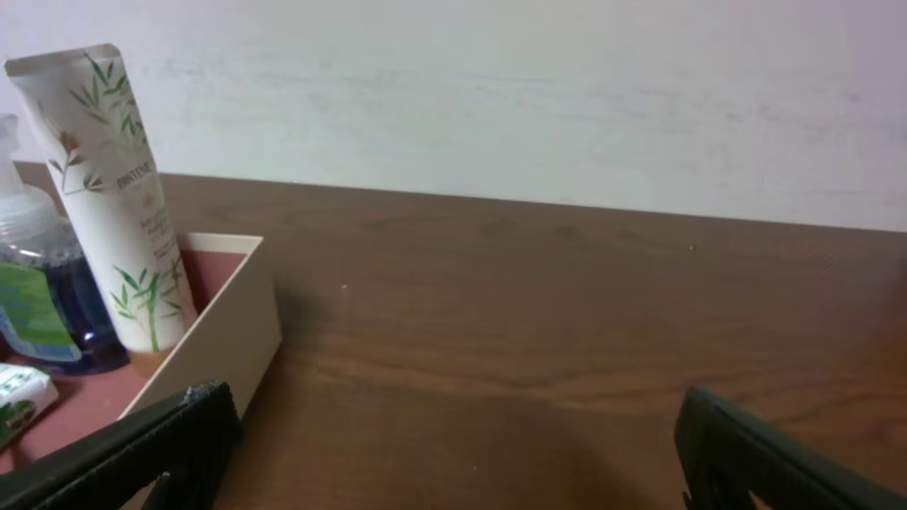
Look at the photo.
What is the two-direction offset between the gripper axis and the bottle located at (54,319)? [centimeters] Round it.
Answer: left by 25 cm, down by 9 cm
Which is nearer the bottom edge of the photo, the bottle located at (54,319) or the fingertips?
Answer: the fingertips
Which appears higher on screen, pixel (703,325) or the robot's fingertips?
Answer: pixel (703,325)
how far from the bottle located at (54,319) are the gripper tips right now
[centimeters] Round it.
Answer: approximately 32 cm
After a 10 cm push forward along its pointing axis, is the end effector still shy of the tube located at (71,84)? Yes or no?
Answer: yes
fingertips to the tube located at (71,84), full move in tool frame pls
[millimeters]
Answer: left by 197 mm, up by 53 mm, forward by 178 mm
